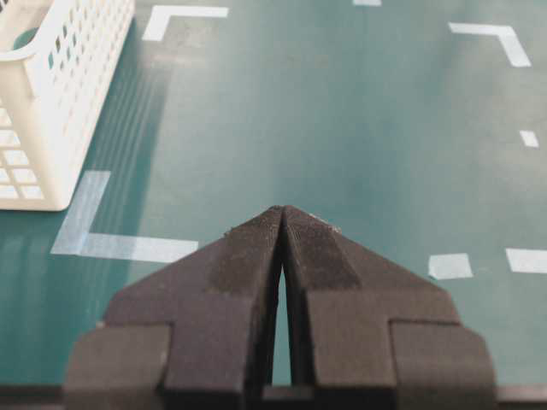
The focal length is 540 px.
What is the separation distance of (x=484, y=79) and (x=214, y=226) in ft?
0.91

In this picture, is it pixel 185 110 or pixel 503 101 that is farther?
pixel 503 101

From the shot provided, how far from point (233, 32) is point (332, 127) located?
0.15 m

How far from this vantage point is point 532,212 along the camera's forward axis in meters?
0.36

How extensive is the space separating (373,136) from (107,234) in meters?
0.20

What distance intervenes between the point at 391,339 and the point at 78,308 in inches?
9.99

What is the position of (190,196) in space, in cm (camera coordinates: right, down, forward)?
(-4.8, -0.4, 35.2)

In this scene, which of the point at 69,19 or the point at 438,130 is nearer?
the point at 69,19

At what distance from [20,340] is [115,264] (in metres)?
0.06

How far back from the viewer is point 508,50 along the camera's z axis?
494 millimetres

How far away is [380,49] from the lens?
48.6 cm

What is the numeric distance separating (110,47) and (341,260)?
14.44 inches

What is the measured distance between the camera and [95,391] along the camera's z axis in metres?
0.06

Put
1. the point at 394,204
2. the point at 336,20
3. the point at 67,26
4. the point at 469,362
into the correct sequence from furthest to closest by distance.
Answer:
the point at 336,20
the point at 394,204
the point at 67,26
the point at 469,362

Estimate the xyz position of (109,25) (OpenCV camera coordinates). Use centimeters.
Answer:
(-11.6, -13.2, 40.7)

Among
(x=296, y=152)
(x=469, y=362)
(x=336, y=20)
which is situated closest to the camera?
(x=469, y=362)

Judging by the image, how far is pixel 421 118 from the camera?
420mm

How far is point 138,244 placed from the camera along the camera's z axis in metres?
0.32

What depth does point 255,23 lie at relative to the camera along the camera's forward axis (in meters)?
0.50

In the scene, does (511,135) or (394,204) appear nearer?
(394,204)

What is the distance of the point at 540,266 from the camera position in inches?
12.91

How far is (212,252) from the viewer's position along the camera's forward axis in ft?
0.34

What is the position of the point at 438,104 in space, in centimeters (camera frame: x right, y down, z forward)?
(13.9, -7.7, 43.3)
